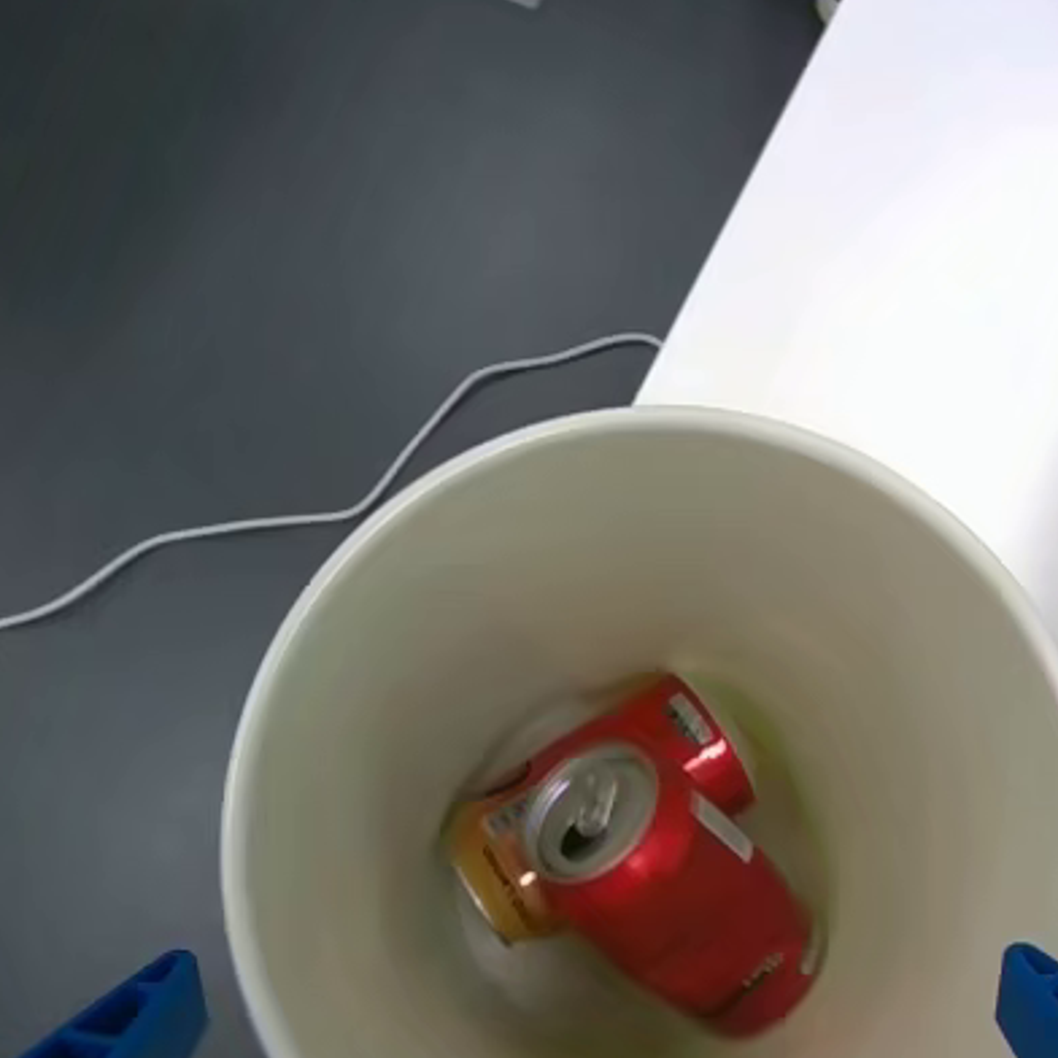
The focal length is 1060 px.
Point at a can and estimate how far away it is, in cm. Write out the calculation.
Pixel: (646, 867)
Edges: (608, 954), (736, 826)
Apparent size = √((736 − 608)² + (954 − 826)²) = 181 px
True size ≈ 6.4 cm
Depth = focal length × true size ÷ apparent size = 1060 × 6.4 ÷ 181 = 37.5 cm
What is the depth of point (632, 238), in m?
1.422
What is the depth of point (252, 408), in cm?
134.3
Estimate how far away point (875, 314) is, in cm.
55.2
